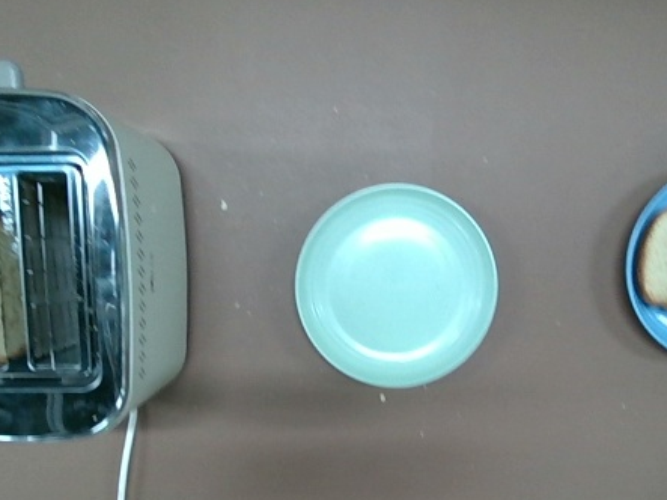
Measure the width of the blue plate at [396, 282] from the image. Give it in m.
I'd say 0.199 metres.

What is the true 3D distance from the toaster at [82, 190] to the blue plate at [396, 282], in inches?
Roughly 11.8 inches.

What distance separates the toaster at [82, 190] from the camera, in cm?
The camera is 39.7 centimetres from the toaster at [82, 190].

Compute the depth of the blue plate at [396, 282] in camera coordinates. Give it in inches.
Roughly 23.1 inches from the viewpoint.

